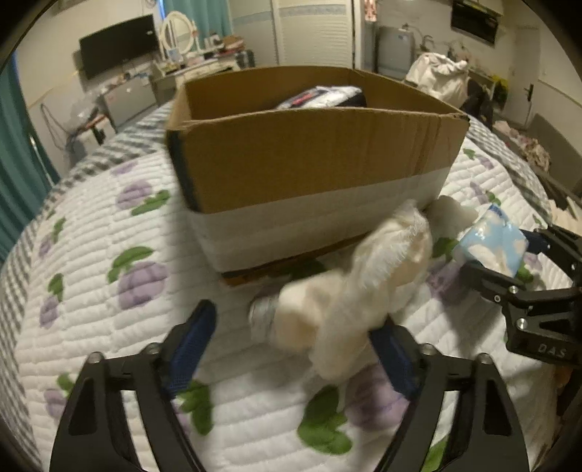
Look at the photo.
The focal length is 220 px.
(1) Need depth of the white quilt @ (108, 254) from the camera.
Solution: about 6.3 inches
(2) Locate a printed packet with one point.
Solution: (320, 97)
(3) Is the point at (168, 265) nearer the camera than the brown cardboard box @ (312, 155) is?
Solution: nope
